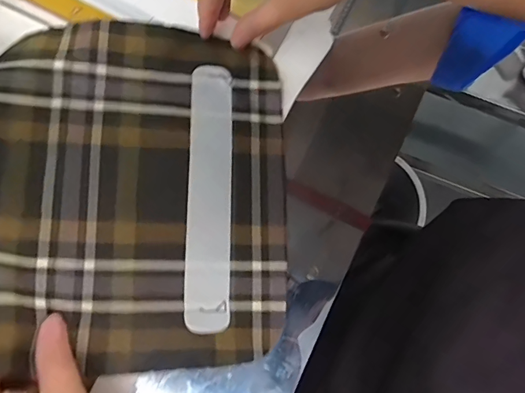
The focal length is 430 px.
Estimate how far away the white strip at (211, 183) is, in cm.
31.3
